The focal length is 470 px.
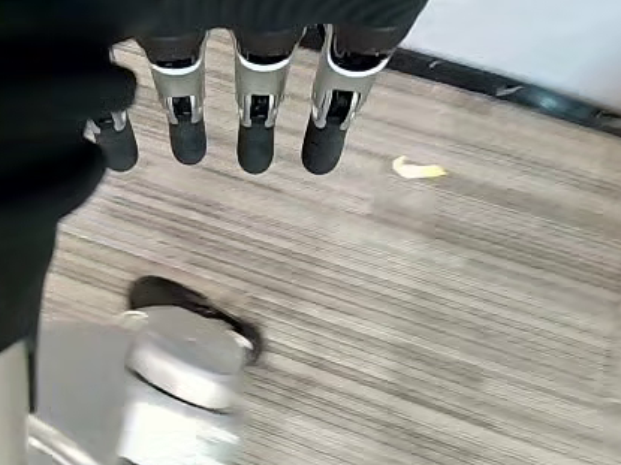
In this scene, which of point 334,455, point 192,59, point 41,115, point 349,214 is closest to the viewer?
point 41,115

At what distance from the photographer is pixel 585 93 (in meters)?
0.669

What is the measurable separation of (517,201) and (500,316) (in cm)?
15.4

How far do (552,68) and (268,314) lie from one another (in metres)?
0.458

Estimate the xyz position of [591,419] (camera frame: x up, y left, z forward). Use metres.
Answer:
(-0.218, -0.321, 0.618)

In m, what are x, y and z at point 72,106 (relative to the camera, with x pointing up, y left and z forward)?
(0.017, 0.032, 0.059)

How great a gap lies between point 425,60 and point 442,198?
0.614 feet

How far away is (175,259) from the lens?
577 millimetres

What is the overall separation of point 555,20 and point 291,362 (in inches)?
18.94

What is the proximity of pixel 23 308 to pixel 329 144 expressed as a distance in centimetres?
13.4

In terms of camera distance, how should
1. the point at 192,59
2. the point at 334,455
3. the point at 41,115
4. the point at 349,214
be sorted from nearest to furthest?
the point at 41,115 → the point at 192,59 → the point at 334,455 → the point at 349,214

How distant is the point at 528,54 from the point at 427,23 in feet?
0.411

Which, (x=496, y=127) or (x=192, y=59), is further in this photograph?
(x=496, y=127)

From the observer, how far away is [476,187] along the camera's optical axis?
671 millimetres

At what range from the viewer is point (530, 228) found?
2.196 ft

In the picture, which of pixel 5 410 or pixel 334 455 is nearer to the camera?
pixel 5 410

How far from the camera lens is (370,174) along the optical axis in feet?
2.137

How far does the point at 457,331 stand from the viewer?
0.617m

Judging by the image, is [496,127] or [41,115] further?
[496,127]

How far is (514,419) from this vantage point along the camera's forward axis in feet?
1.974

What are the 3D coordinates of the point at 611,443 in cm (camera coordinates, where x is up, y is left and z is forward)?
(-24.4, -34.0, 61.5)

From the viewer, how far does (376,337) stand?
0.597 m

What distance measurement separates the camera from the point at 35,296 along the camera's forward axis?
7.2 cm
